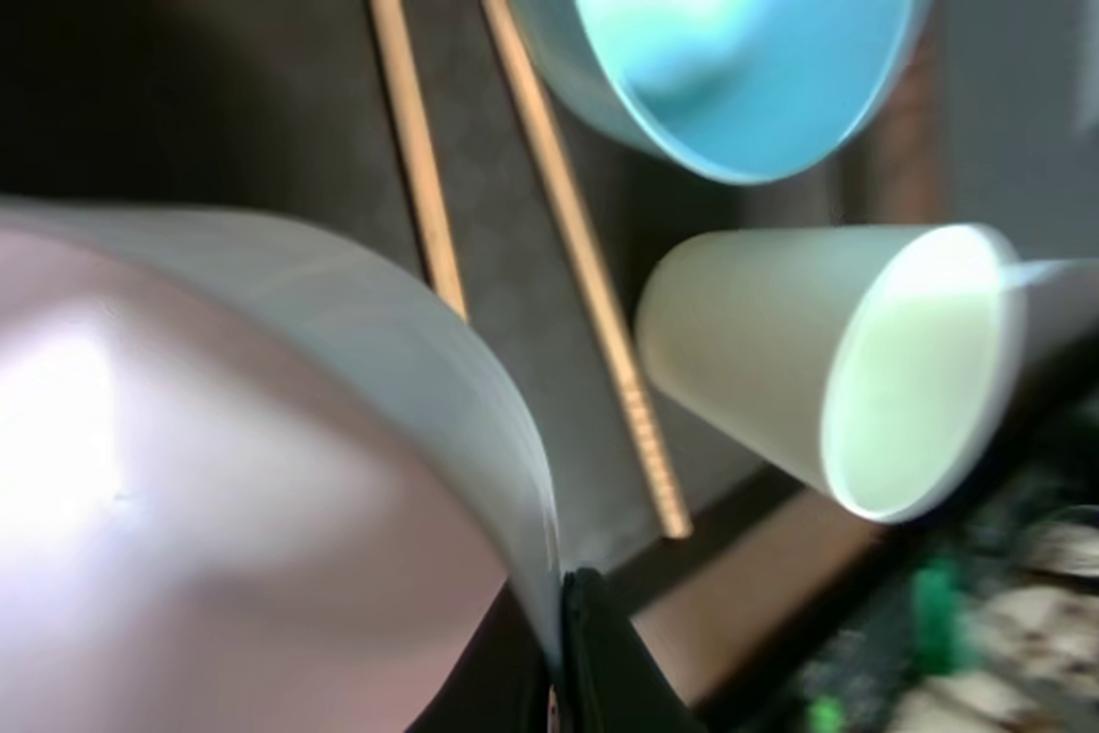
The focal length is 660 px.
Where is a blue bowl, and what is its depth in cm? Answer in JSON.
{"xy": [735, 84], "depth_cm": 20.1}
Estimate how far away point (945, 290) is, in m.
0.173
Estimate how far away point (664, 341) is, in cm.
20.8
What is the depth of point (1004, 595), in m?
0.391
